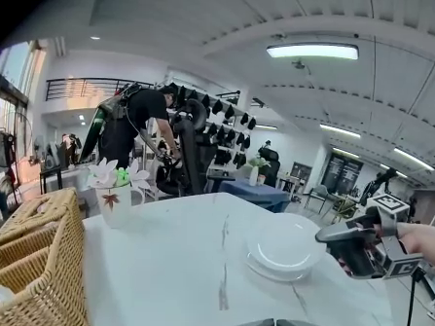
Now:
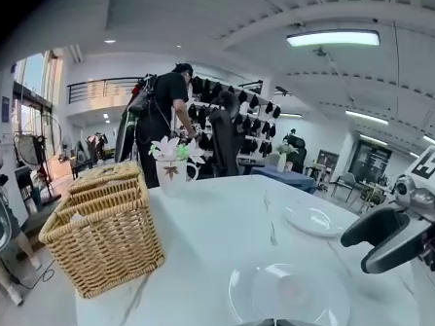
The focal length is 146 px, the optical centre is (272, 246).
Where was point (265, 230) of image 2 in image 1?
[214, 278]
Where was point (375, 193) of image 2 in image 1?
[347, 204]
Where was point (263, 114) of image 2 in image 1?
[238, 125]
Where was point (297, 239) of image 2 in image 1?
[255, 290]
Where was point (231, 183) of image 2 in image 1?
[189, 205]
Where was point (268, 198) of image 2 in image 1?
[228, 225]
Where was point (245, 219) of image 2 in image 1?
[192, 262]
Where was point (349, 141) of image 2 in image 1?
[322, 154]
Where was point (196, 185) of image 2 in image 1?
[145, 210]
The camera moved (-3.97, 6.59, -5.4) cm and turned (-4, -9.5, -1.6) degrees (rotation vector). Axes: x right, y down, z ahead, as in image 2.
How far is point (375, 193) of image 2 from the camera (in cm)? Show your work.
Match in image 1: (347, 204)
Lens distortion: too large to triangulate
Depth by eye ≈ 326.7 cm
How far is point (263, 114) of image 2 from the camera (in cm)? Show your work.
Match in image 1: (238, 125)
Lens distortion: too large to triangulate
Depth by eye ≈ 250.1 cm
